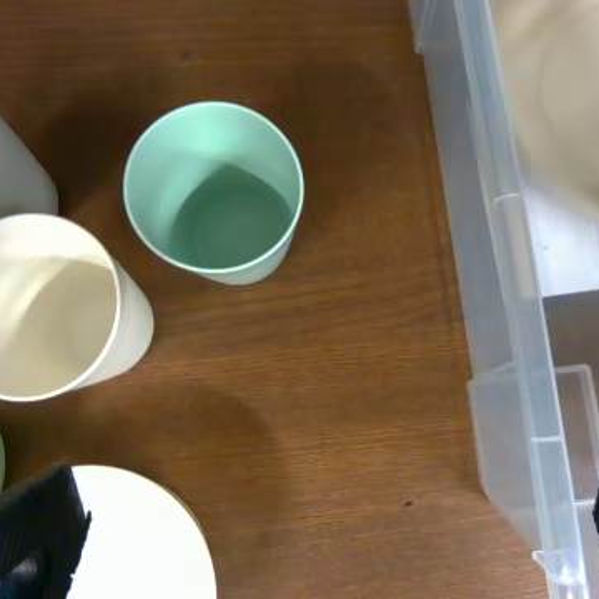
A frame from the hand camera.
Consider the green cup at (213, 180). Is the white cup at (42, 310) to its right or its left in the image?
=> left
Picture-wise, is the white cup at (42, 310) up or down from the green cup at (213, 180)?
=> down
Would a 300 millimeters advance of the gripper leave its fingertips short of the spot where they're even with the white cup at (42, 310)?
=> no
Can you tell me whether moving the gripper 500 millimeters forward would leave its fingertips short of the green cup at (213, 180)?
=> no
